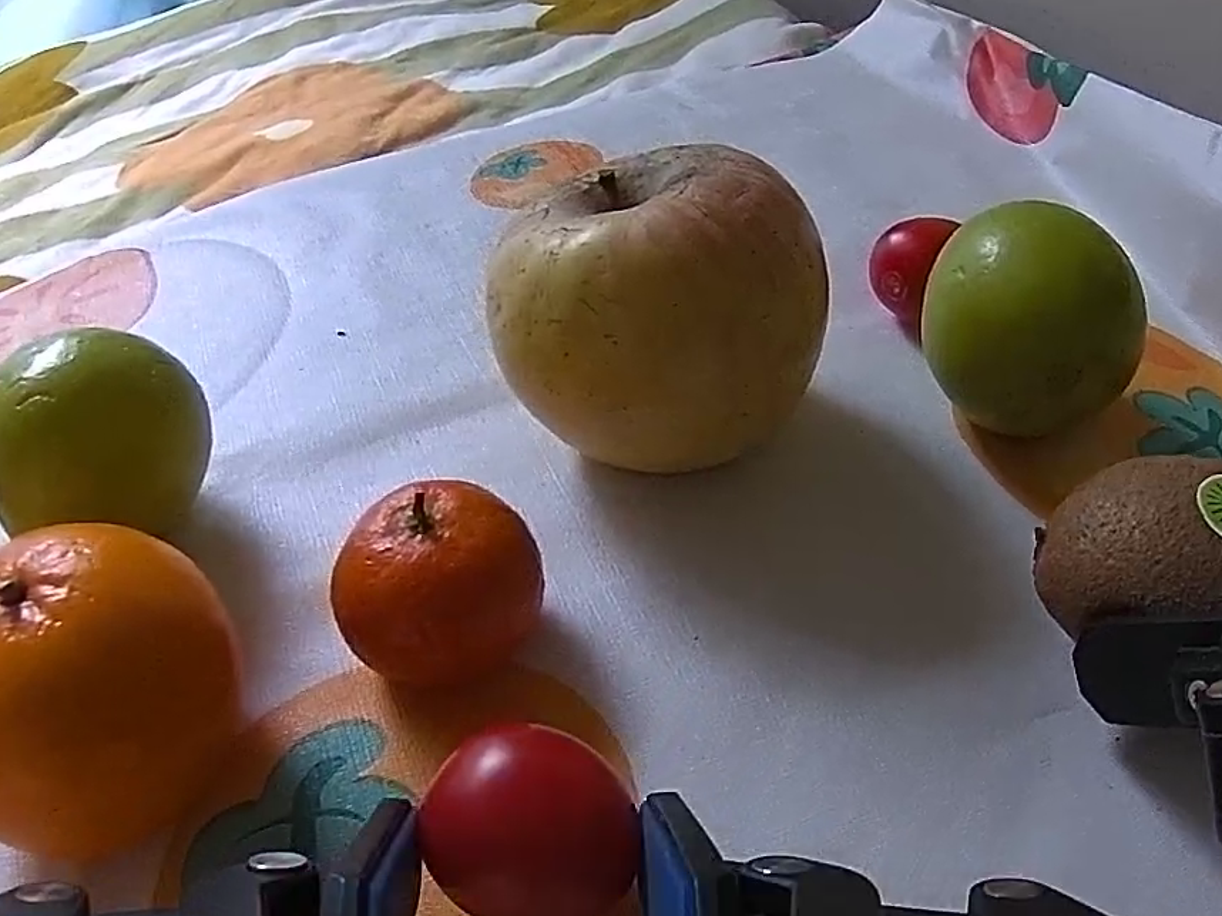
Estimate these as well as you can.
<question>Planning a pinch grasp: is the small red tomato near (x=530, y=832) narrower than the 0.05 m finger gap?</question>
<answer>yes</answer>
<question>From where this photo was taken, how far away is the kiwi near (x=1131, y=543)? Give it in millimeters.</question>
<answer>159 mm</answer>
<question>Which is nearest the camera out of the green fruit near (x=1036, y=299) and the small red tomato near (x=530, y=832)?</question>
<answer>the small red tomato</answer>
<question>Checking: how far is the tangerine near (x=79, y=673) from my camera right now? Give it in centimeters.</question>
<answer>15.7 cm</answer>
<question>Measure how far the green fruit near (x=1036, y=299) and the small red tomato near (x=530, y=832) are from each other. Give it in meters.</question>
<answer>0.150 m</answer>
